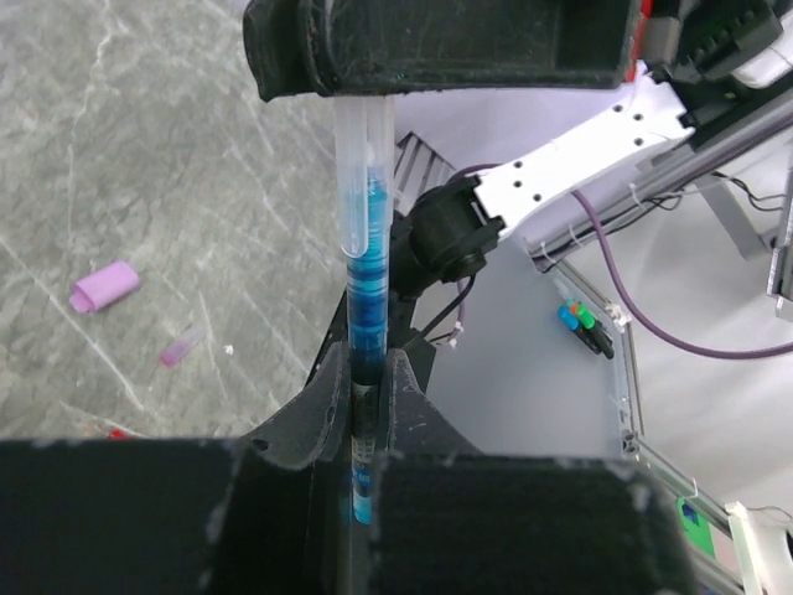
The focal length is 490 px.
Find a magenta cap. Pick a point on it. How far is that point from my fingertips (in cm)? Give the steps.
Where the fingertips would meet: at (375, 358), depth ~ 14.9 cm
Magenta cap: at (105, 285), depth ~ 34.1 cm
Forward = object depth - fingertip depth = 34.1 - 14.9 = 19.2 cm
Right of the fingertips ~ -19.9 cm
Down from the fingertips ~ -2.8 cm
Straight-line distance = sqrt(forward**2 + right**2 + down**2) = sqrt(19.2**2 + (-19.9)**2 + (-2.8)**2) = 27.8 cm
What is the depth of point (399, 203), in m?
0.642
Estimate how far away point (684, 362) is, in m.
1.071
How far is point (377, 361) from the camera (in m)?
0.121
